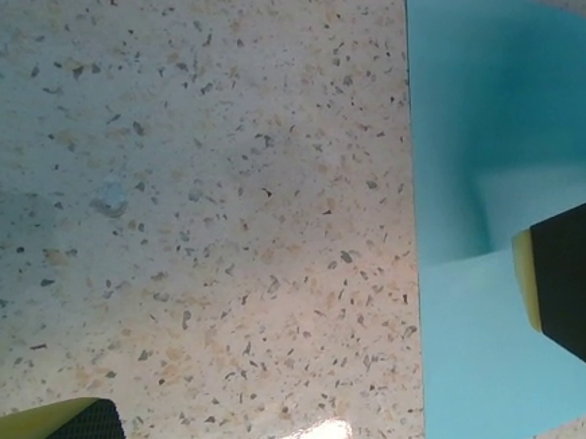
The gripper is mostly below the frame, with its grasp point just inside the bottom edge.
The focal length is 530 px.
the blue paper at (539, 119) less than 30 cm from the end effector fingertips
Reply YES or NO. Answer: YES.
